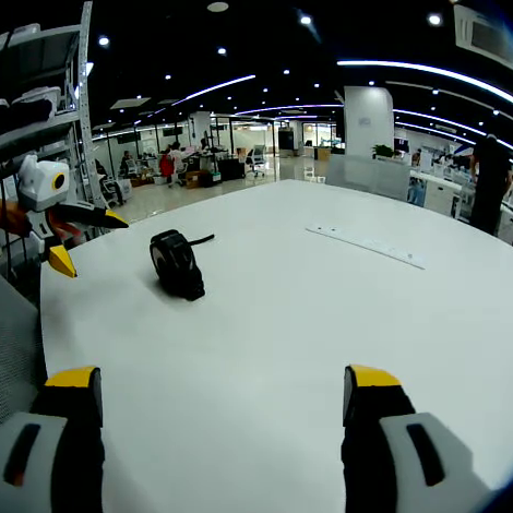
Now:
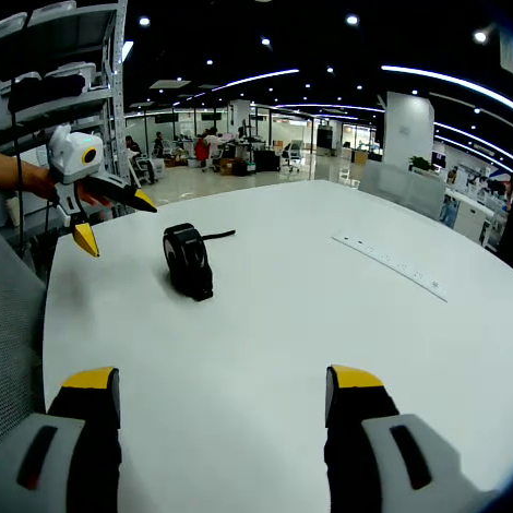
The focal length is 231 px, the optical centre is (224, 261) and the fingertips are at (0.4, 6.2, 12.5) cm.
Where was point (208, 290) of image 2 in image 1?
[200, 289]
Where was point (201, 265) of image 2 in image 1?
[190, 267]
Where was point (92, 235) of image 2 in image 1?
[68, 257]
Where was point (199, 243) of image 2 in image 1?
[186, 246]
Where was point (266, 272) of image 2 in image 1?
[251, 268]
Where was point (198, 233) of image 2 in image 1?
[183, 237]
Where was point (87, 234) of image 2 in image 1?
[64, 255]
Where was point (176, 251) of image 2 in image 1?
[165, 256]
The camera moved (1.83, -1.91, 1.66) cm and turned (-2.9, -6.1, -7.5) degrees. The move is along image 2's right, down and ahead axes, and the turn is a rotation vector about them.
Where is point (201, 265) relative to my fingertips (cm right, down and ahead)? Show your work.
In image 1: (190, 267)
Lens distortion: small
Without the rotation = (190, 267) rotated by (2.9, 6.1, 7.5) degrees = (215, 252)
Disparity in x = 215 - 201 = 14 px
Pixels from centre = 215 - 224 = -9 px
Depth = (focal length * move right - pixels from centre * move ahead) / disparity = (231 * 1.83 - (-9) * 1.66) / 14 = (422.73 - (-14.94)) / 14 = 437.67 / 14 = 31.3 cm
Right of the camera = (x - centre x) * depth / focal length = (201 - 224) * 31.3 / 231 = -3.1 cm
Down from the camera = (y - centre y) * depth / focal length = (265 - 261) * 31.3 / 231 = 0.5 cm
Offset = (right, down, depth) - fingertips = (-3.1, 0.5, 31.3) - (0.4, 6.2, 12.5) = (-3.5, -5.7, 18.8) cm
Between the fingers? no
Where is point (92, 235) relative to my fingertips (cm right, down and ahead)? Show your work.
In image 1: (68, 257)
Lens distortion: too large to triangulate
Depth ~ 28.7 cm
Right of the camera ~ -18.7 cm
Down from the camera ~ -3.7 cm
Offset = (right, down, depth) - fingertips = (-18.7, -3.7, 28.7) - (0.4, 6.2, 12.5) = (-19.1, -9.9, 16.2) cm
Between the fingers? no
